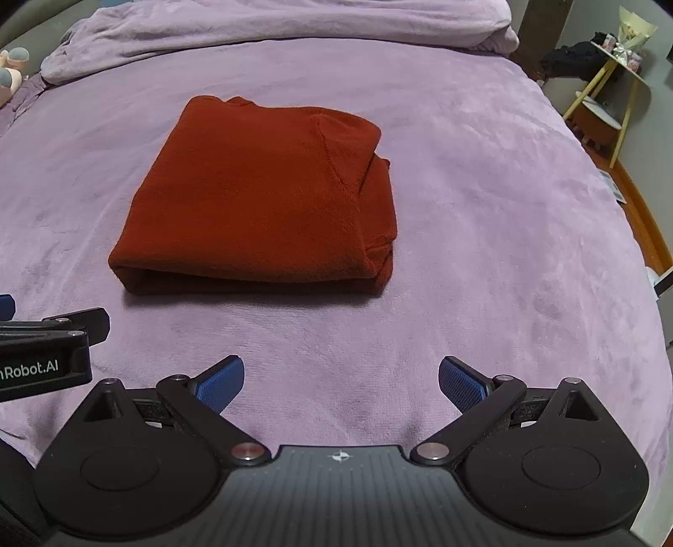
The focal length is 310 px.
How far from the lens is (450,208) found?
0.300 m

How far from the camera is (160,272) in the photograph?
0.223m

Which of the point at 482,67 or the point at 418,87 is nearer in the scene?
the point at 418,87

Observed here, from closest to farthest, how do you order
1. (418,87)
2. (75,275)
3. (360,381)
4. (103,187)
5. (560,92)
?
(360,381) < (75,275) < (103,187) < (418,87) < (560,92)

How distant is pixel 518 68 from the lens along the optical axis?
2.044 feet

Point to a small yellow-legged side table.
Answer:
[624,120]

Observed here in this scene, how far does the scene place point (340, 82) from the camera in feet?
1.440

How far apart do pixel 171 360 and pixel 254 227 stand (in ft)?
0.380

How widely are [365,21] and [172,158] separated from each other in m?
0.634

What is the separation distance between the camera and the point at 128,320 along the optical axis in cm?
21.4

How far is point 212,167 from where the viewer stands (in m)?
0.240

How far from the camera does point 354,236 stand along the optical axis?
0.703 feet

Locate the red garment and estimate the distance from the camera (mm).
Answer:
[261, 202], 226 mm

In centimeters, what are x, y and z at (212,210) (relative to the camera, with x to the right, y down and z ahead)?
(-9.7, -5.7, 22.0)

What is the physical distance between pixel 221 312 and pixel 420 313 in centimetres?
15.1

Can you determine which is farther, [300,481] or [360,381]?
[360,381]

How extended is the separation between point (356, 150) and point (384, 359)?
0.182 m

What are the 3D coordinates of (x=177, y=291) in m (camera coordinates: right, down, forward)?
(-0.130, 0.004, 0.227)

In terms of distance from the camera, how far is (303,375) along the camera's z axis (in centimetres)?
20.8
